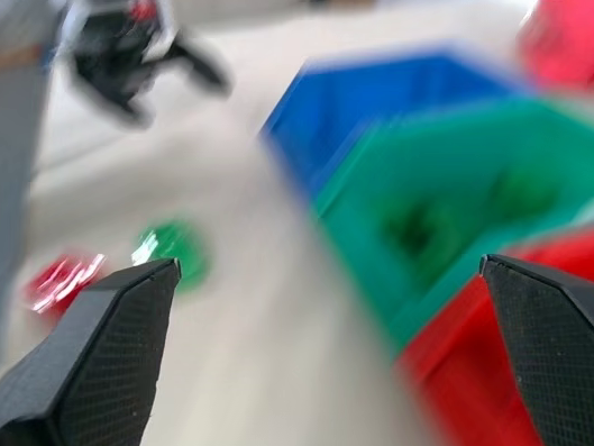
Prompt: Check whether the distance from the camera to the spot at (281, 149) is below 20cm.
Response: No

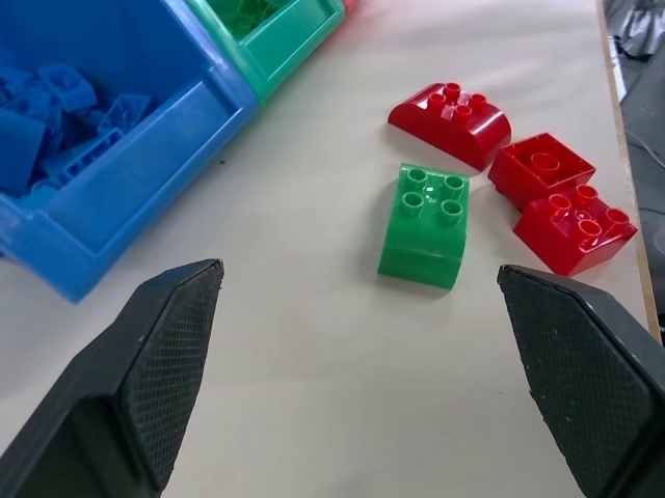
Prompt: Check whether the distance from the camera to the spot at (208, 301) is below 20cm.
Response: Yes

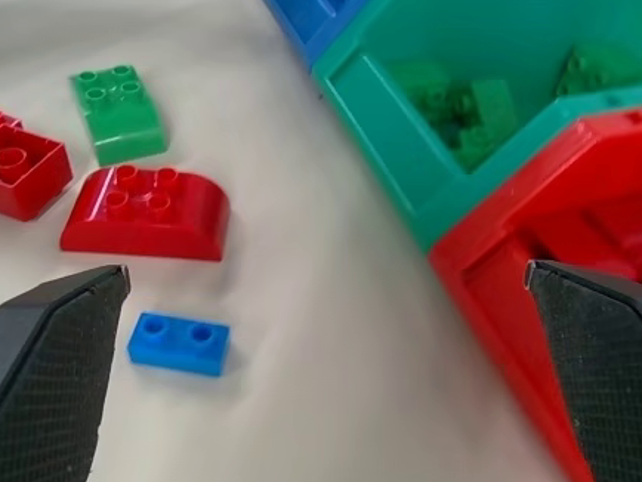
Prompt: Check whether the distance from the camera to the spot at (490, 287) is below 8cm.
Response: No

